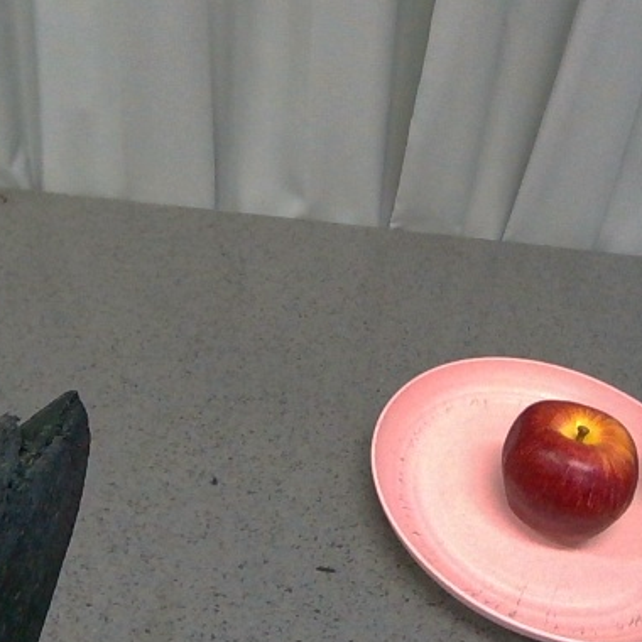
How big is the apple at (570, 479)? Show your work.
Physical size ~ 8.4 cm
Edge pixels: (570, 401), (570, 543)
Size in pixels = 543 - 401 = 142 px
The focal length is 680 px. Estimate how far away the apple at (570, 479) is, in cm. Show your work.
Distance = focal length * physical size / size in pixels = 680 * 8.4 / 142 = 40.2 cm
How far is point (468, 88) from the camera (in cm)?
66.4
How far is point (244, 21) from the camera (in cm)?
66.1
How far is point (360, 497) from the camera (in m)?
0.439
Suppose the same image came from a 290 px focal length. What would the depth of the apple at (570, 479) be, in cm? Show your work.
Distance = focal length * physical size / size in pixels = 290 * 8.4 / 142 = 17.2 cm
